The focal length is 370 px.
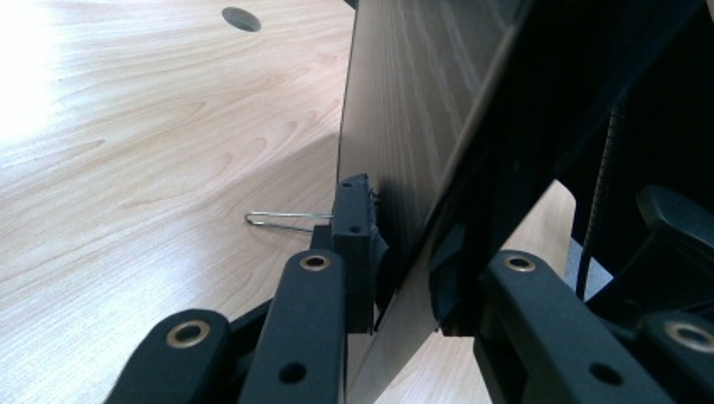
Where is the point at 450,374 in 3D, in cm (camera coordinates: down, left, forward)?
(13.9, -7.5, 29.4)

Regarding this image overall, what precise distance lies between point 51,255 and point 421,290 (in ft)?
0.80

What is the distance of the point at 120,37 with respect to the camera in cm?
34.6

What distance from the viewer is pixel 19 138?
0.816 ft

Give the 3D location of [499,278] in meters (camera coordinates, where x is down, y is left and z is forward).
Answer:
(0.015, -0.028, 0.071)

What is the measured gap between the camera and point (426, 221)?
0.07m

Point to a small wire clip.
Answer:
(282,221)

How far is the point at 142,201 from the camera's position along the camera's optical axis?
0.860 feet

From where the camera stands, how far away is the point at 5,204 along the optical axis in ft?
0.73

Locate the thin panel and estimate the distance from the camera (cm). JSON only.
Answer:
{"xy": [396, 169], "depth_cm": 9.4}

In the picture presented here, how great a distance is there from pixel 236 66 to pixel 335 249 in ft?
1.23

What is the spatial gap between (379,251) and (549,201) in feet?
1.72

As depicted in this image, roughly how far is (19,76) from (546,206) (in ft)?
1.94

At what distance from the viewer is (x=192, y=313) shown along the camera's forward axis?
64 mm

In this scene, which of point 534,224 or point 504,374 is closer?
point 504,374

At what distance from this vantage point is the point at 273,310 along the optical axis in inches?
2.47

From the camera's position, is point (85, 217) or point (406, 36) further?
point (85, 217)

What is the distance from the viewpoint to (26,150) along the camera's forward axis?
0.25 meters

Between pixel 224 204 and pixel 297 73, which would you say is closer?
pixel 224 204
